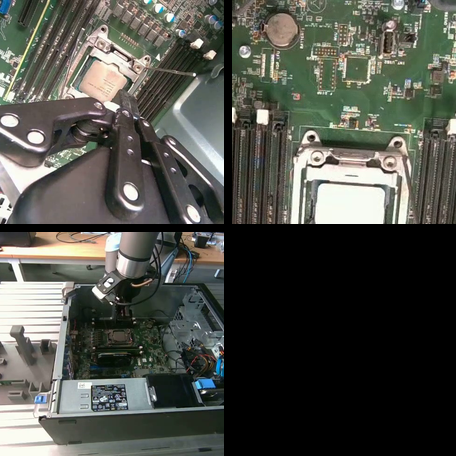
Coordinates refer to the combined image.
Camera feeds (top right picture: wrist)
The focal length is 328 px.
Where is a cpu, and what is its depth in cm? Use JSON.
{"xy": [350, 213], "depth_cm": 21.2}
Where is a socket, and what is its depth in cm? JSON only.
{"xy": [349, 157], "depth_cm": 21.1}
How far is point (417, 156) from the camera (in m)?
0.214
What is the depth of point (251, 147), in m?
0.216
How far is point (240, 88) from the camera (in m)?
0.216
